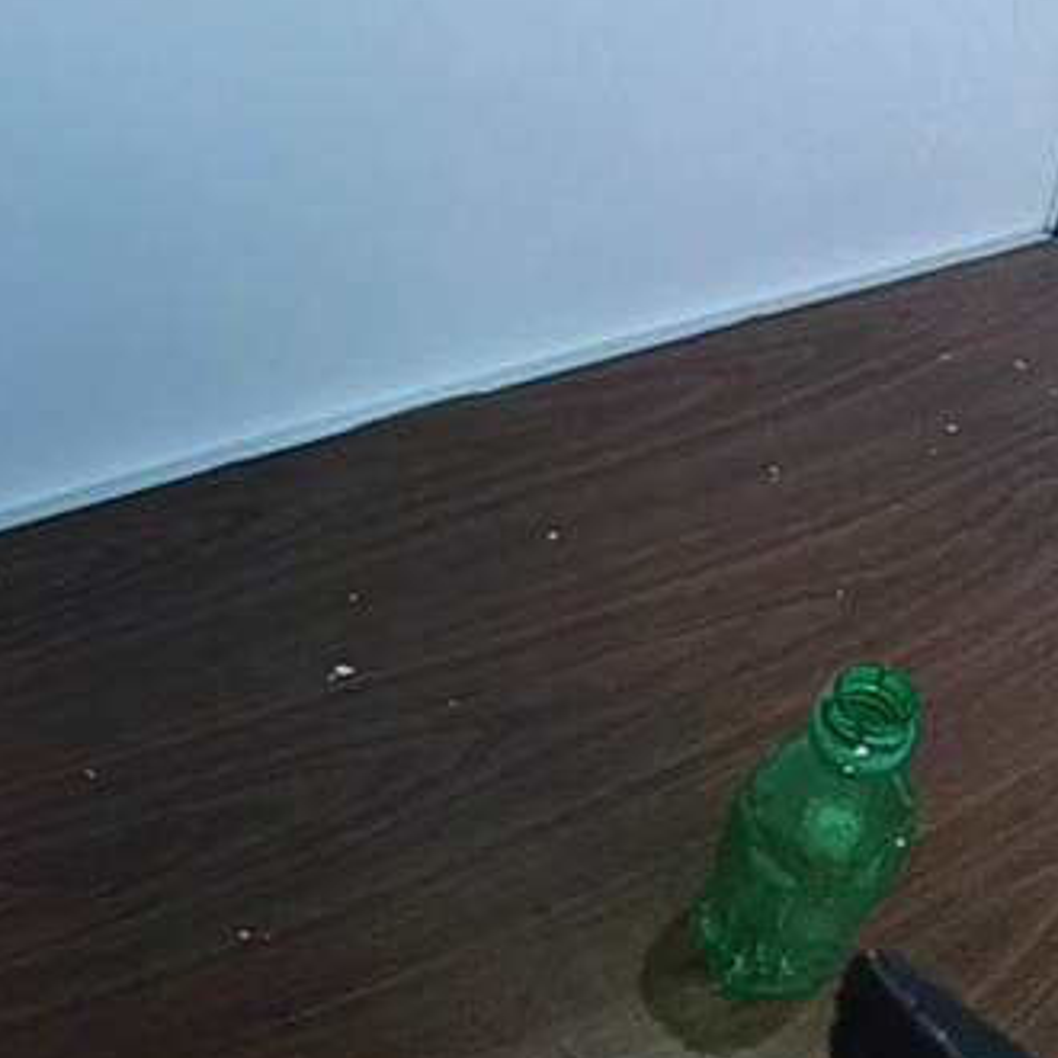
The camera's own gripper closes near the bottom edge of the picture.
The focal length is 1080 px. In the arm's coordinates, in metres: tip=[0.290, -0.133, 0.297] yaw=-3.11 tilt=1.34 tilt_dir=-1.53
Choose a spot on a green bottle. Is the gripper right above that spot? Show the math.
Green bottle: pixel (819, 828)
Where the gripper would land: below the image
Offset right in the image ≈ 0.119 m
Offset up in the image ≈ 0.123 m
Image right, in the arm's axes = (cos(yaw), sin(yaw)) = (cos(-3.11), sin(-3.11)) = (-1.000, -0.032)
Image up, in the arm's axes = (-sin(yaw), cos(yaw)) = (0.032, -1.000)
Move = offset right * image right + offset up * image up = 0.119 * (-1.000, -0.032) + 0.123 * (0.032, -1.000) = (-0.115, -0.127) m
Goal = tip + move = (0.290, -0.133) + (-0.115, -0.127) = (0.175, -0.260) m
Distance to move = sqrt((-0.115)^2 + (-0.127)^2) = 0.171 m
Lined up (within 0.02 m)? 0.171 >= 0.02, so no
